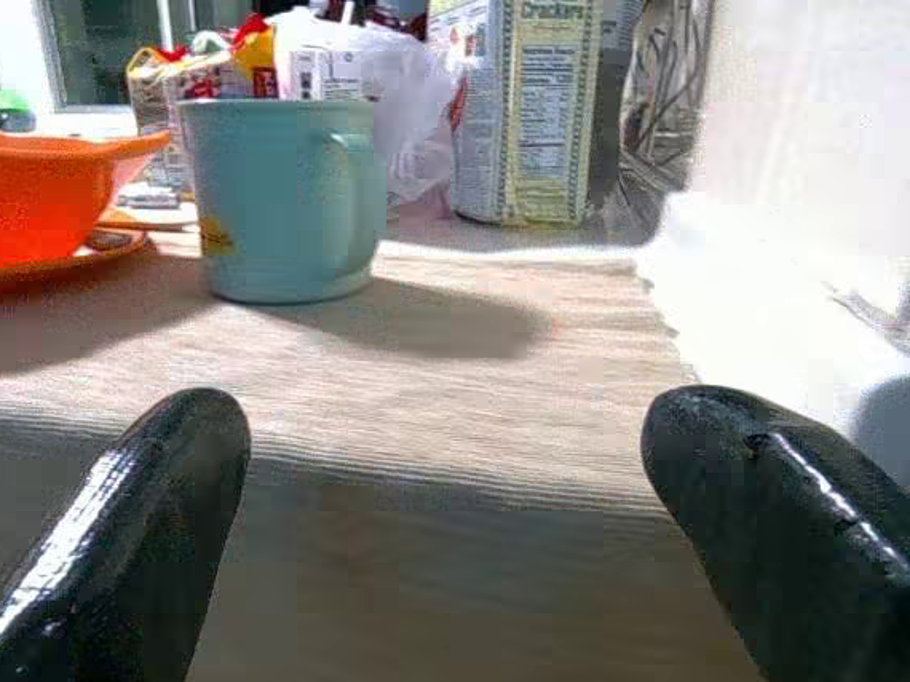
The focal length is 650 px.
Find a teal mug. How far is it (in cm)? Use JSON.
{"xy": [288, 171], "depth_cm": 24.9}
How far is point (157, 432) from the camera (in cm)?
7.9
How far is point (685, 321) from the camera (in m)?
0.233
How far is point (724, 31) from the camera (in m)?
0.313
